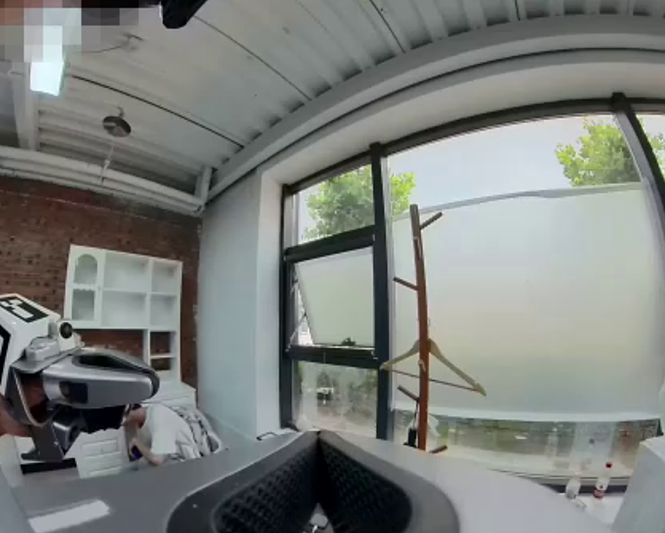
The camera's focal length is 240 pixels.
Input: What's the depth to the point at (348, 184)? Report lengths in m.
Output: The depth is 1.948 m.
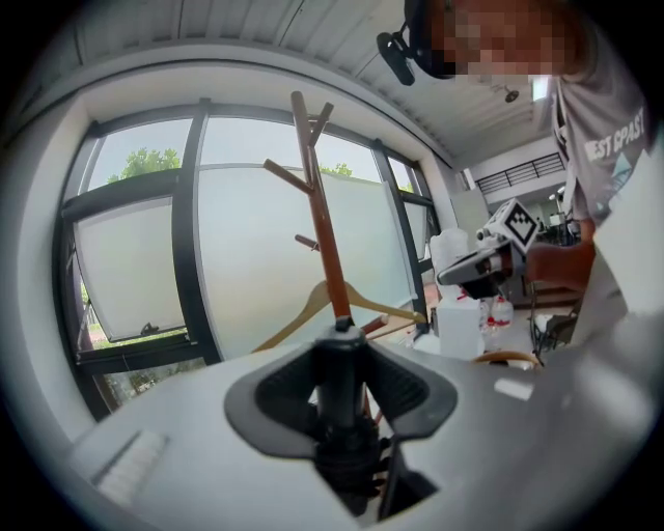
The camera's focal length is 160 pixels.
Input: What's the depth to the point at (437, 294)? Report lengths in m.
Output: The depth is 1.859 m.
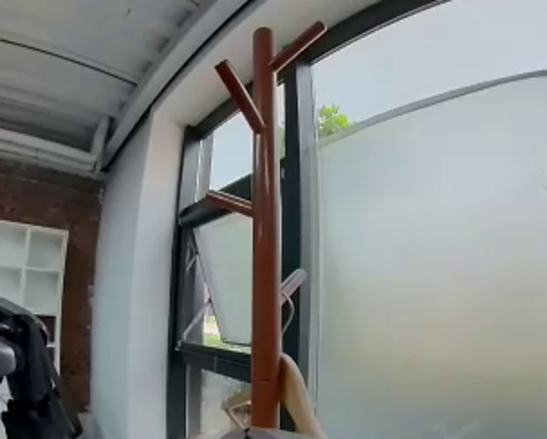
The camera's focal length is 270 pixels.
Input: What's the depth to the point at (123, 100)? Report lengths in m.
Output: The depth is 1.995 m.
